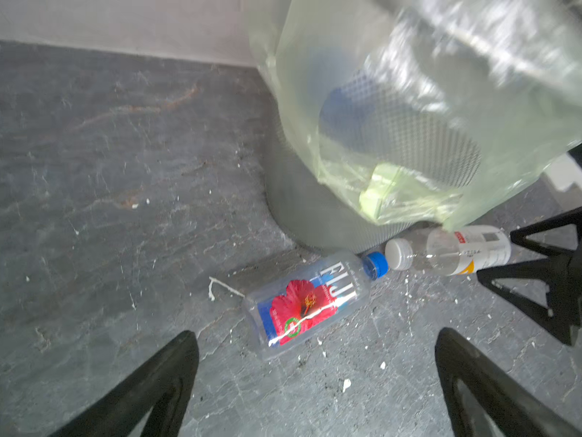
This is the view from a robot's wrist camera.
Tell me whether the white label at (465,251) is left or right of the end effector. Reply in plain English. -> To reach the white label at (465,251), the hand has to go right.
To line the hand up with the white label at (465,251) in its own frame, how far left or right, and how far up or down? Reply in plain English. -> The sideways and vertical offset from the gripper's axis to the white label at (465,251) is 20.0 centimeters right and 10.8 centimeters down.
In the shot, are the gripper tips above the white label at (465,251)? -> No.
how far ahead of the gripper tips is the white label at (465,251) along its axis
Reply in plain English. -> The white label at (465,251) lies ahead of the gripper tips, along the gripper axis, by 20.9 centimeters.
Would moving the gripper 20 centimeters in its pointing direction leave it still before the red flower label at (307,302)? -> no
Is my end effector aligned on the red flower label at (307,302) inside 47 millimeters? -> no
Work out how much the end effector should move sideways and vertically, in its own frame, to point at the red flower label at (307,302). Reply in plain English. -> To center the red flower label at (307,302) on the tool axis, the gripper moves 1.0 centimeters left and 9.7 centimeters down.
